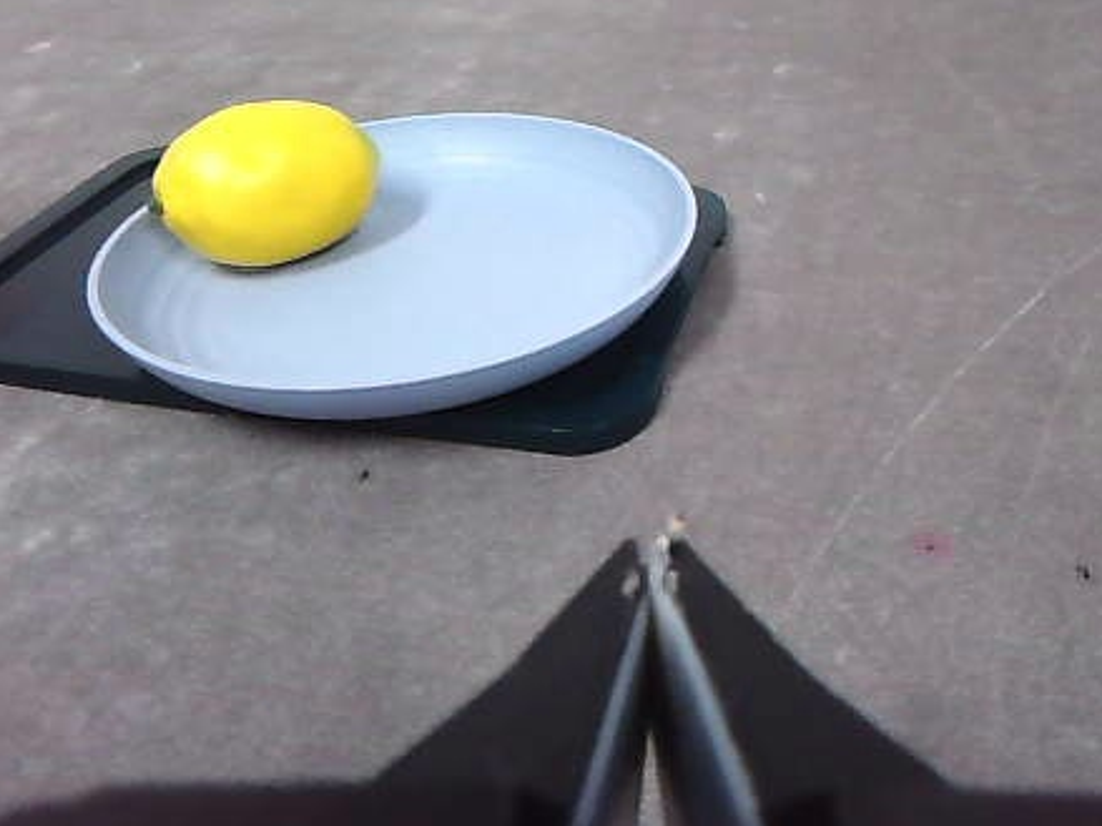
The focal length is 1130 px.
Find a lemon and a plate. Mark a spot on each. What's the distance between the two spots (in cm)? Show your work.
Lemon: pixel (262, 184), depth: about 37.9 cm
Plate: pixel (518, 239), depth: about 41.9 cm
Gap in the image plane: about 8.2 cm
Depth gap = 41.9 - 37.9 = 4.0 cm
Distance = sqrt(gap in the image plane^2 + depth gap^2) = sqrt(8.2^2 + 4.0^2) = 9.1 cm
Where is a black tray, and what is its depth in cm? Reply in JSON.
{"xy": [6, 322], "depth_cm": 39.6}
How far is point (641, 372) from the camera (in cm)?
35.1
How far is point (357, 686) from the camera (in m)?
0.27
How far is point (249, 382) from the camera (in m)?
0.31
